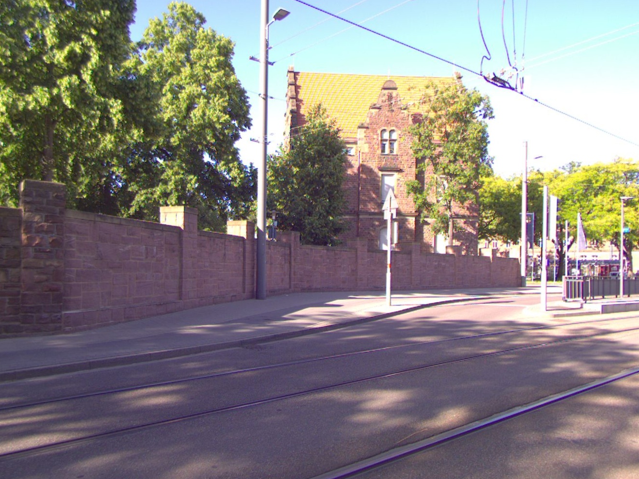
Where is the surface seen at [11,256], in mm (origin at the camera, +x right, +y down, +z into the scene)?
(-5612, 281, 8153)

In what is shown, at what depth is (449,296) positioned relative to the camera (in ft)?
72.0

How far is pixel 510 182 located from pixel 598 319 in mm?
55556

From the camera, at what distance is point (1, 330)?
7915 mm

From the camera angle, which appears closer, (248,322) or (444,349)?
(444,349)

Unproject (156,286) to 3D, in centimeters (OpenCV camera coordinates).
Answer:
(-408, 113, 1155)

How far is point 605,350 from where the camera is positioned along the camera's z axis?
928 centimetres

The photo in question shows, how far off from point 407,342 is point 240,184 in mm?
26796

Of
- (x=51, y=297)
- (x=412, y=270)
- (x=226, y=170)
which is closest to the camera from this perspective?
(x=51, y=297)

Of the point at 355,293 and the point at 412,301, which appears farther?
the point at 355,293

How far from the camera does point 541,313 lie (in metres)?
15.7

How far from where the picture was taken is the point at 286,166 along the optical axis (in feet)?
88.9

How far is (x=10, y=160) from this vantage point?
18617mm

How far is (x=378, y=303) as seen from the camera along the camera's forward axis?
16691 mm

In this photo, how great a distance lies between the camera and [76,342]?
25.0ft

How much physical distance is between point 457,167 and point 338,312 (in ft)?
93.3

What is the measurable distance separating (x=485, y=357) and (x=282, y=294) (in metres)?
10.8

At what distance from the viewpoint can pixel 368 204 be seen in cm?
4442

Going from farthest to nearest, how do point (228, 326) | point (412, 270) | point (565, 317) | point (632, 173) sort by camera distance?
point (632, 173) → point (412, 270) → point (565, 317) → point (228, 326)

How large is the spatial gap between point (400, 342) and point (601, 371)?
337 cm

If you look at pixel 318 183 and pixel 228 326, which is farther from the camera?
pixel 318 183

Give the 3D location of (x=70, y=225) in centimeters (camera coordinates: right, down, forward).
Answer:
(-483, -28, 882)

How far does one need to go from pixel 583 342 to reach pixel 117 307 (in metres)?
9.67
